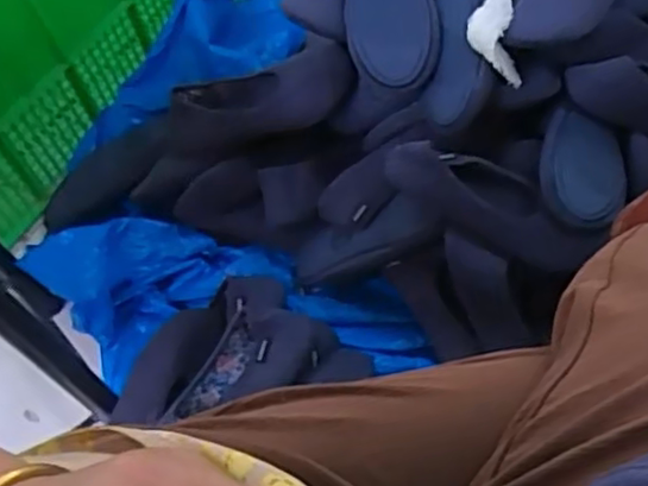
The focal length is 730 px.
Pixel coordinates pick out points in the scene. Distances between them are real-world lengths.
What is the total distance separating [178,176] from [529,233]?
49.5cm

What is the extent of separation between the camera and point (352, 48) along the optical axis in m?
0.853

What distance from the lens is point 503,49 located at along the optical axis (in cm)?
78.2

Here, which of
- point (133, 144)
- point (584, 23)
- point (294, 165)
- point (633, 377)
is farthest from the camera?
point (133, 144)

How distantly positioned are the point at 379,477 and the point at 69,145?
3.246 feet

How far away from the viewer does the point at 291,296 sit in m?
0.974

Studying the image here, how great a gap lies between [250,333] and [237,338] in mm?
16

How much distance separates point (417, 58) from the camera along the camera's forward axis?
827 mm

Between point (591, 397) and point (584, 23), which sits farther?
point (584, 23)

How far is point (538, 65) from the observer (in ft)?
2.685

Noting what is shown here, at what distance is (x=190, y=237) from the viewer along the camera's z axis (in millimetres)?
1038

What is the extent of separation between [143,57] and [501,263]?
2.399 ft

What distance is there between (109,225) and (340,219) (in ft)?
1.018

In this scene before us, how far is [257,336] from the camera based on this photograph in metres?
0.825

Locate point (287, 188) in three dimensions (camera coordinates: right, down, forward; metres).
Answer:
(-0.044, -0.068, 0.961)

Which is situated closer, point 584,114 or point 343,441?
point 343,441

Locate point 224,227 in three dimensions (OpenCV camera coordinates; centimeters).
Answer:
(-13.3, -1.9, 103.7)

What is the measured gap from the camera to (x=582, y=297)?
367mm

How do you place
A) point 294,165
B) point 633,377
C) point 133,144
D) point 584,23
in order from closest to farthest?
point 633,377
point 584,23
point 294,165
point 133,144

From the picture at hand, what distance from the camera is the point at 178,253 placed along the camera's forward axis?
1.032 metres

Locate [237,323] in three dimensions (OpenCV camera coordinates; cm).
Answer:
(-9.3, 9.0, 82.2)

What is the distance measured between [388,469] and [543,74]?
59.8 cm

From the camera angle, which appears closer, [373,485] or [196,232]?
[373,485]
